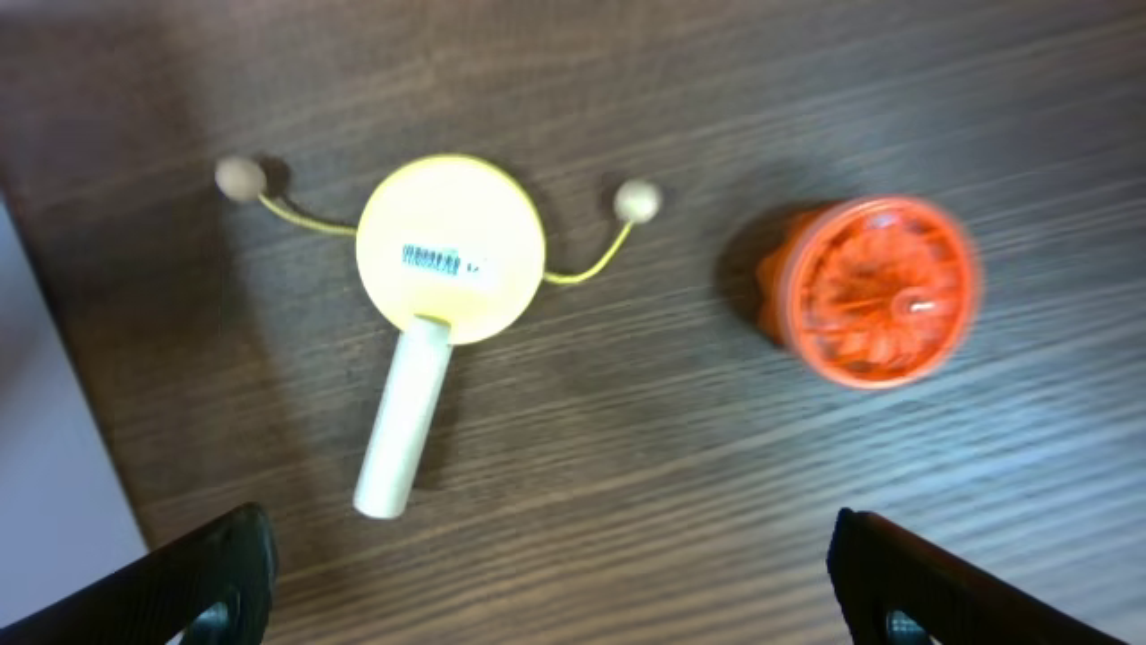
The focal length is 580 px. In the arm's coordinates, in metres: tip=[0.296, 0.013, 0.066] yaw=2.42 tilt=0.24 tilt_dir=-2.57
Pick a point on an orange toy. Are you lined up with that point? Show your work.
Orange toy: pixel (869, 278)
Where the gripper would land: (550, 384)
Gap right in the image: about 0.080 m
Gap up in the image: about 0.035 m
Image right, in the arm's axes = (cos(yaw), sin(yaw)) = (cos(2.42), sin(2.42)) = (-0.751, 0.661)
Image up, in the arm's axes = (-sin(yaw), cos(yaw)) = (-0.661, -0.751)
Move = gap right * image right + gap up * image up = 0.080 * (-0.751, 0.661) + 0.035 * (-0.661, -0.751) = (-0.083, 0.027) m
Target = tip + move = (0.296, 0.013) + (-0.083, 0.027) = (0.213, 0.040) m
Distance to move = sqrt((-0.083)^2 + 0.027^2) = 0.087 m
Lined up (within 0.02 m)? 0.087 >= 0.02, so no
